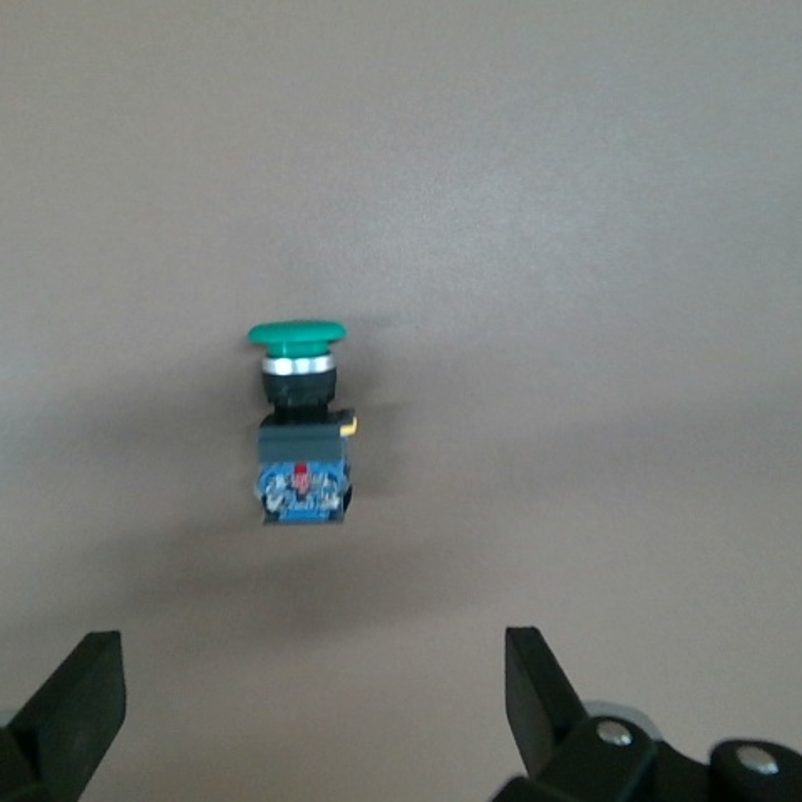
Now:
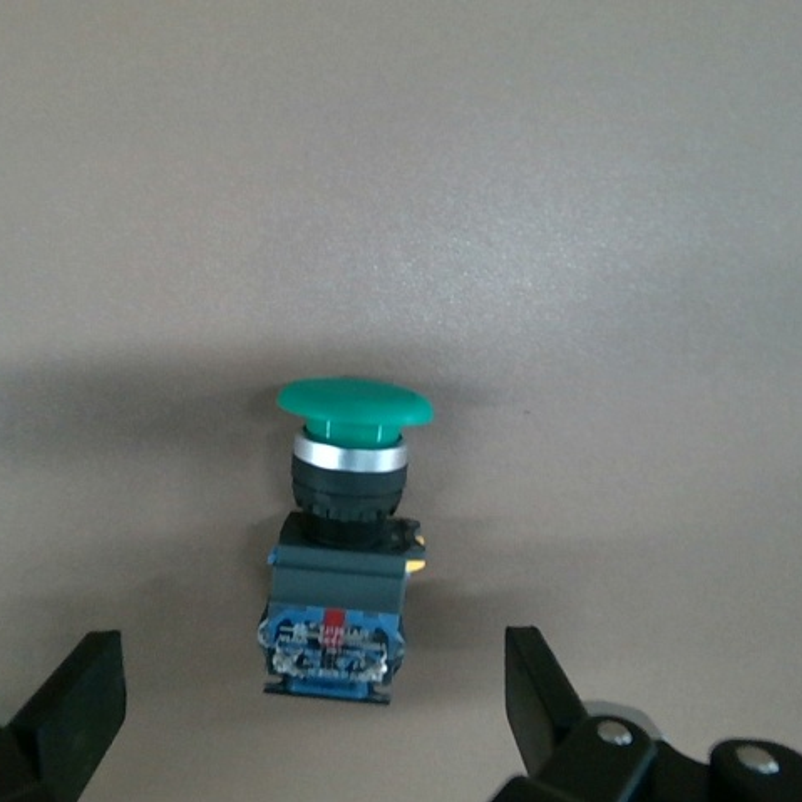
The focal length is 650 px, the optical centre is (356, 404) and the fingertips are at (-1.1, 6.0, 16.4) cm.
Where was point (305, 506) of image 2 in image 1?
[273, 402]
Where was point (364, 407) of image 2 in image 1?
[303, 332]
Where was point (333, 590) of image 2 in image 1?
[298, 451]
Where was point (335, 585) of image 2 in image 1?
[299, 448]
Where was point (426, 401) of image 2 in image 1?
[342, 325]
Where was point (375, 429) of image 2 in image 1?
[312, 344]
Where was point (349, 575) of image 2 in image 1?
[307, 440]
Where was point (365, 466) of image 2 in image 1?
[308, 369]
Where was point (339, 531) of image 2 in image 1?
[296, 413]
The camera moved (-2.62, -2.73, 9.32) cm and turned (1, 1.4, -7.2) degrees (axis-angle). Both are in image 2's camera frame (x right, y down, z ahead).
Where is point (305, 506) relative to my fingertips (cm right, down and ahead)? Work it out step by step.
Match in image 1: (273, 402)
Lens distortion: small
Corrected for the turn = (273, 402) rotated by (-1, -1.4, 7.2) degrees = (257, 402)
Parallax in y = 402 - 506 = -104 px
Pixels from centre = 402 - 404 = -2 px
Depth = (focal length · move down - pixels from centre · move ahead) / parallax = (650 · (-2.73) - (-2) · 9.32) / (-104) = (-1774.5 - (-18.64)) / (-104) = -1755.86 / (-104) = 16.9 cm
Right of the camera = (x - centre x) · depth / focal length = (305 - 356) · 16.9 / 650 = -1.3 cm
Down from the camera = (y - centre y) · depth / focal length = (506 - 404) · 16.9 / 650 = 2.7 cm
From the fingertips = (right, down, depth) - fingertips = (-1.3, 2.7, 16.9) - (-1.1, 6.0, 16.4) = (-0.2, -3.3, 0.5) cm
Between the fingers? no
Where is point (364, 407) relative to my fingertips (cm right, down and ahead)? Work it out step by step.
Match in image 1: (303, 332)
Lens distortion: small
Corrected for the turn = (303, 332) rotated by (-1, -1.4, 7.2) degrees = (296, 336)
Parallax in y = 336 - 407 = -71 px
Pixels from centre = 336 - 404 = -68 px
Depth = (focal length · move down - pixels from centre · move ahead) / parallax = (650 · (-2.73) - (-68) · 9.32) / (-71) = (-1774.5 - (-633.76)) / (-71) = -1140.74 / (-71) = 16.1 cm
Right of the camera = (x - centre x) · depth / focal length = (364 - 356) · 16.1 / 650 = 0.2 cm
Down from the camera = (y - centre y) · depth / focal length = (407 - 404) · 16.1 / 650 = 0.1 cm
From the fingertips = (right, down, depth) - fingertips = (0.2, 0.1, 16.1) - (-1.1, 6.0, 16.4) = (1.3, -5.9, -0.3) cm
Between the fingers? no
